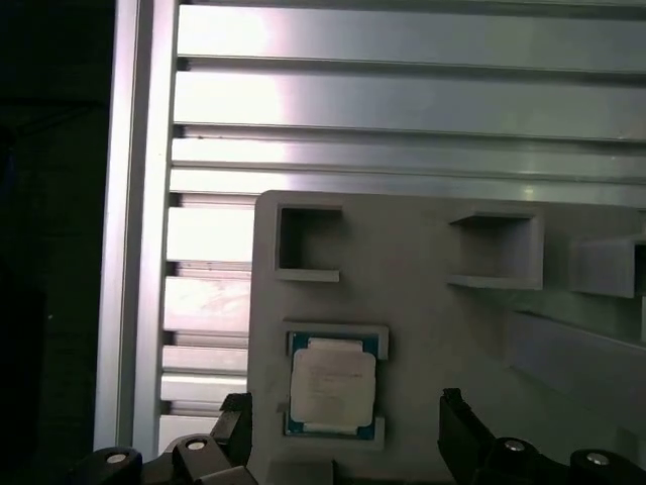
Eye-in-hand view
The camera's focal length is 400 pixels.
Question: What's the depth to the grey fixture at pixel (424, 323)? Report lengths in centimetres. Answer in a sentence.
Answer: The distance from the camera to the grey fixture at pixel (424, 323) is 22 centimetres.

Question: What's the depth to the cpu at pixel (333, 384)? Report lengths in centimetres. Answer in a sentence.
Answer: The distance from the camera to the cpu at pixel (333, 384) is 21 centimetres.

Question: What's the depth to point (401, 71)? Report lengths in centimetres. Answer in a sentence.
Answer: The distance from the camera to point (401, 71) is 23 centimetres.

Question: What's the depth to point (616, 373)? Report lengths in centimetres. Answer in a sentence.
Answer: The distance from the camera to point (616, 373) is 14 centimetres.

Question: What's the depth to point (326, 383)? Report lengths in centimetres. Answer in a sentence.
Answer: The distance from the camera to point (326, 383) is 21 centimetres.

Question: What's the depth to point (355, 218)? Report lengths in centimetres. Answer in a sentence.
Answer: The distance from the camera to point (355, 218) is 22 centimetres.

